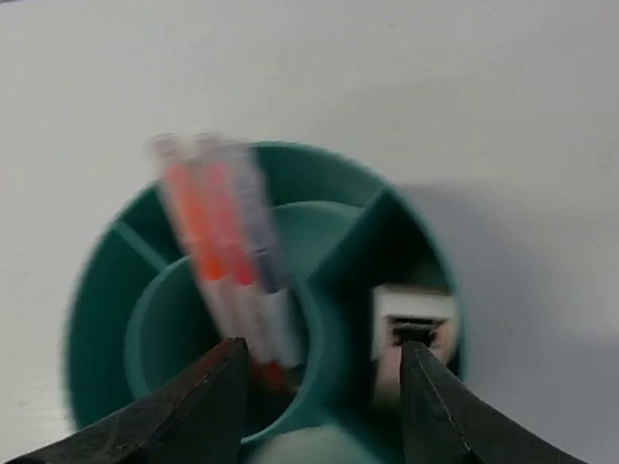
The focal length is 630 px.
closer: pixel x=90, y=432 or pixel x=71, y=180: Pixel x=90, y=432
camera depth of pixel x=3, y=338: 35.9 cm
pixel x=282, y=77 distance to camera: 34.8 cm
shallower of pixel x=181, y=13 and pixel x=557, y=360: Pixel x=557, y=360
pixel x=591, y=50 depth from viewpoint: 30.4 cm
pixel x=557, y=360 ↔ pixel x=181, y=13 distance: 28.0 cm
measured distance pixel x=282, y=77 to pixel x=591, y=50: 15.8 cm
